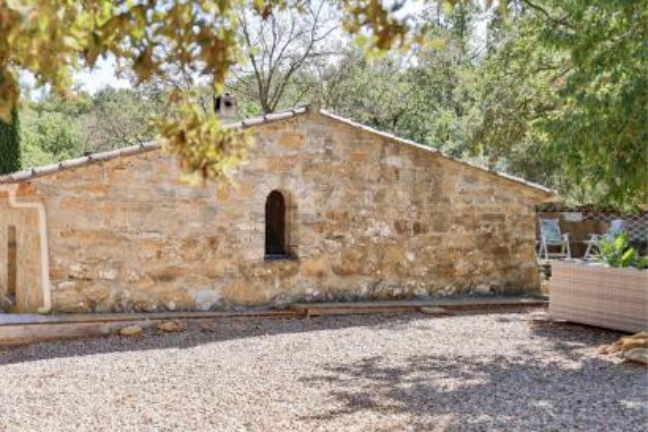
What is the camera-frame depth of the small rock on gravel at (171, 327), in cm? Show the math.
Edge pixels: (156, 327), (186, 325)
Actual size parallel to the image plane ≈ 40.1 cm
Size in the image = sqrt((186 - 156)^2 + (327 - 325)^2) = 30 px
Focal length ≈ 720 px
Distance from the camera = focal length * actual size / size in the image = 720 * 40.1 / 30 = 962.4 cm
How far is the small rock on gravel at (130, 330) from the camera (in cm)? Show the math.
Edge pixels: (118, 332), (143, 329)
Actual size parallel to the image plane ≈ 32.3 cm
Size in the image = sqrt((143 - 118)^2 + (332 - 329)^2) = 25 px
Distance from the camera = focal length * actual size / size in the image = 720 * 32.3 / 25 = 930.2 cm
